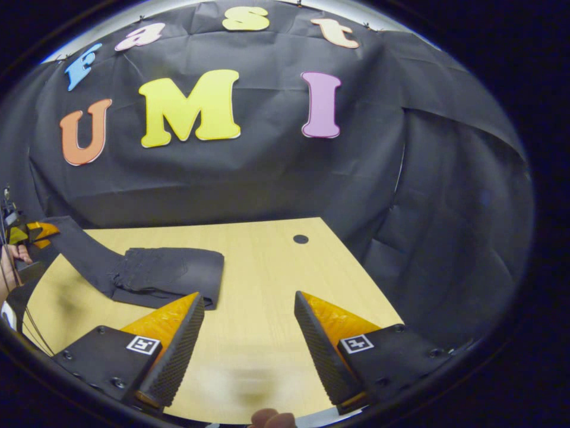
Question: what is distance between the surface at (243, 249) and the surface at (301, 135)
Answer in centimetres. Digits only.
Answer: 47.5

Question: I'd like the distance from the camera to the surface at (313, 91). Answer in centimetres. Digits only.
Answer: 53.5

Question: What margin of depth does the surface at (269, 257) have over the surface at (241, 342)? Answer in centimetres. Digits only.
Answer: 26.1

Question: Let me know the depth of the surface at (243, 249). Answer in centimetres. Digits only.
Answer: 56.6

Question: Which object has the greater depth, the surface at (100, 305) or the surface at (171, 226)?
Answer: surface at (171, 226)

Question: Estimate the distance from the camera to the surface at (301, 135). Answer in centimetres. Digits only.
Answer: 60.8

Question: Based on this photo, what's the distance between the surface at (171, 226) and the surface at (269, 257)? Answer in centimetres. Digits only.
Answer: 42.4

